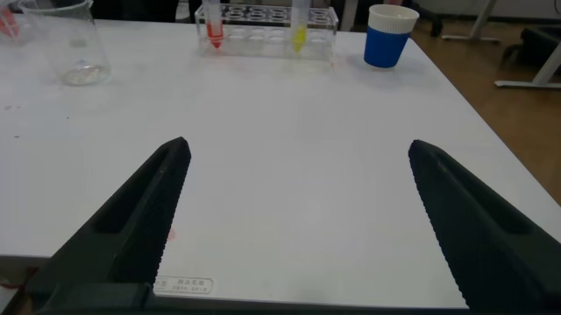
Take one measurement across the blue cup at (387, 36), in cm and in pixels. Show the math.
Real size ≈ 6.4 cm
Opposite edges: (367, 34), (407, 38)
Size in pixels = √((407 - 367)² + (38 - 34)²) = 40 px
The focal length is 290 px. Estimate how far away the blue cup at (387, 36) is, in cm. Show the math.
Distance = focal length · real size / size in pixels = 290 · 6.4 / 40 = 46.4 cm
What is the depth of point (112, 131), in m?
0.348
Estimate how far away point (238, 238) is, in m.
0.248
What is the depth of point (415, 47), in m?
0.585
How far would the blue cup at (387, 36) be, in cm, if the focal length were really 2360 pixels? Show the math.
Distance = focal length · real size / size in pixels = 2360 · 6.4 / 40 = 377.6 cm
